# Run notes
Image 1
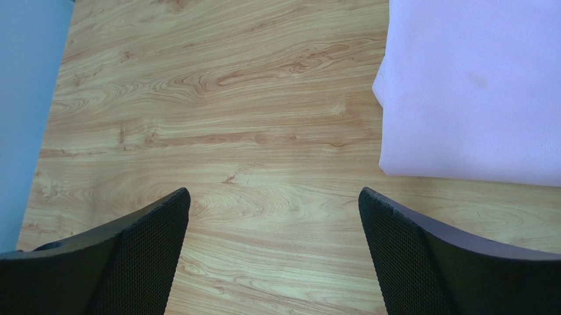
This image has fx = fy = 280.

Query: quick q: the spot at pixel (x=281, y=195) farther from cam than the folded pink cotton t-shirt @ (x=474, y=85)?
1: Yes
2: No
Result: 1
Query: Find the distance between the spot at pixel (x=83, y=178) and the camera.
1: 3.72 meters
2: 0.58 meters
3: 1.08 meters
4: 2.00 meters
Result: 2
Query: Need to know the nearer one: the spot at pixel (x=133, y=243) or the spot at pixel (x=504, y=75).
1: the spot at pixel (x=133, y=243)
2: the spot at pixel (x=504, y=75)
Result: 1
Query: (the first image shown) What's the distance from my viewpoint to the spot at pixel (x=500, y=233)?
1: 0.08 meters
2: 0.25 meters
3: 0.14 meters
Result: 2
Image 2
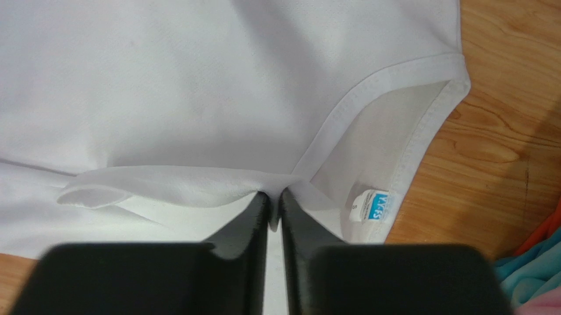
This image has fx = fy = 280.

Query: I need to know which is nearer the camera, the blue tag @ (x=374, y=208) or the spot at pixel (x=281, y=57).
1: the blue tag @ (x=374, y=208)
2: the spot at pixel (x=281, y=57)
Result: 2
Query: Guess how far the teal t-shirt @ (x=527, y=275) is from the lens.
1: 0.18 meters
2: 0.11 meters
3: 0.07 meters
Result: 1
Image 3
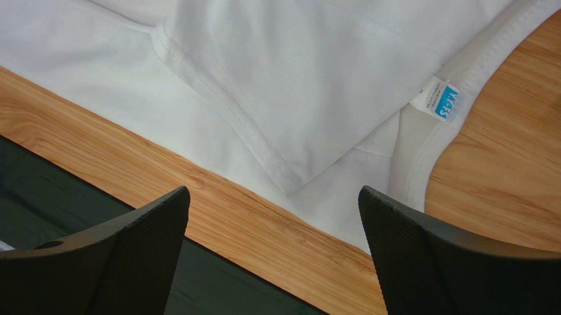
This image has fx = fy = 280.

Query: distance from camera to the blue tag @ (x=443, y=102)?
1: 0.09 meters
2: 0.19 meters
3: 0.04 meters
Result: 2
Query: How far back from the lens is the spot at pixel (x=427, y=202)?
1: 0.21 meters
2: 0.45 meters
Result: 1
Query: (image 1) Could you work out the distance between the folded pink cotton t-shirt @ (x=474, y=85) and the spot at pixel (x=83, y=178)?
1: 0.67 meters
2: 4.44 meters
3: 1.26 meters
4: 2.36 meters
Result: 1
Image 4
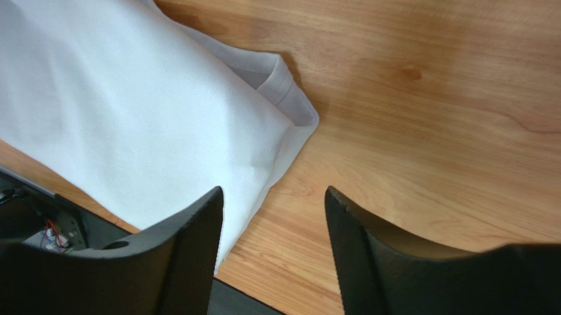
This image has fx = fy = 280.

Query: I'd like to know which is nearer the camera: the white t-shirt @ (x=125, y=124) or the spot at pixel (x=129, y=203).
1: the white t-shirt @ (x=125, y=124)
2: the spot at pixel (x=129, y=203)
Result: 1
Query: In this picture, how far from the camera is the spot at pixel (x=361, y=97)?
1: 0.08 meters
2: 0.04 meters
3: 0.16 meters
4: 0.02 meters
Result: 3
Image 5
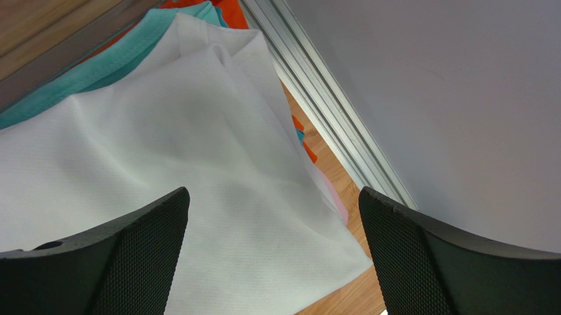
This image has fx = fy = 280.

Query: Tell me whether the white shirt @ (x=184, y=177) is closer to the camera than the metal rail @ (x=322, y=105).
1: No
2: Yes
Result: 2
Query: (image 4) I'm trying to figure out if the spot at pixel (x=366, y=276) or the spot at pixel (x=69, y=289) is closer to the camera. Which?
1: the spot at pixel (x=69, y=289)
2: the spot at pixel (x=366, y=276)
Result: 1
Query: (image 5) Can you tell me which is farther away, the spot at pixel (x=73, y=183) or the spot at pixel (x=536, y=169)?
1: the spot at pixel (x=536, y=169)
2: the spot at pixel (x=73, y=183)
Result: 1
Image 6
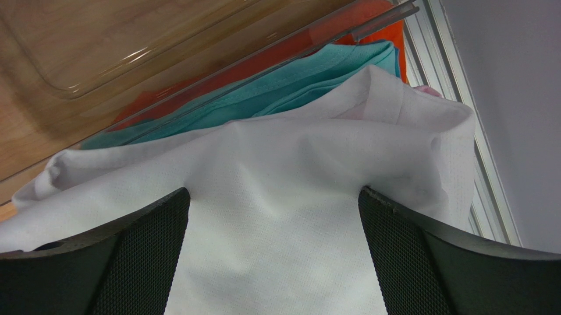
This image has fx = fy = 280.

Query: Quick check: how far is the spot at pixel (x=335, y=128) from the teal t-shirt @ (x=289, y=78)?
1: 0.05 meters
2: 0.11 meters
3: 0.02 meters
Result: 1
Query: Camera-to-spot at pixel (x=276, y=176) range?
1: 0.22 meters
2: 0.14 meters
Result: 2
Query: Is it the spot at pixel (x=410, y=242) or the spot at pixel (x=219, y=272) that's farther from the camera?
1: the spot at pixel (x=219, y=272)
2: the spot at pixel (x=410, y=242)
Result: 1
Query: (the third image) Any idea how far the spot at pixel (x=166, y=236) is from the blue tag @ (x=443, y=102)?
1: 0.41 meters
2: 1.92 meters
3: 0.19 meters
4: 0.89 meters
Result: 3
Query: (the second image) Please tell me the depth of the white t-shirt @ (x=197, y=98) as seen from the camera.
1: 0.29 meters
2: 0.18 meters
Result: 2
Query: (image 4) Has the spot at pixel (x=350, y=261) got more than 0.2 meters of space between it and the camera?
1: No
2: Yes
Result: 1
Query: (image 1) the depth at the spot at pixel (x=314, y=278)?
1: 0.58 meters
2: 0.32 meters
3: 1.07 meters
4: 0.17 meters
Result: 2
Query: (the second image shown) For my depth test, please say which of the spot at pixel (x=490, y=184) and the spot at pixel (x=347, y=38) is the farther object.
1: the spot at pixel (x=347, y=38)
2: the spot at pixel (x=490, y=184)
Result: 2
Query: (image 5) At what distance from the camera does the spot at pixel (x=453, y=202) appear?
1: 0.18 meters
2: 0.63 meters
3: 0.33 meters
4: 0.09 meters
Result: 3
